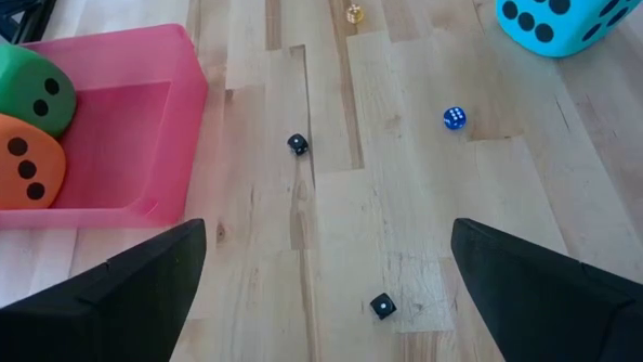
[request] If this picture were rotated 90 degrees clockwise, which of the bright green die at pixel (x=7, y=80) or the orange die at pixel (x=7, y=156) would be further left?
[reply] the orange die
[request] In photo terms, if a rope tied to the orange die at pixel (x=7, y=156) is pulled leftwards, does the orange die at pixel (x=7, y=156) move away from the centre or toward the centre?
[reply] away from the centre
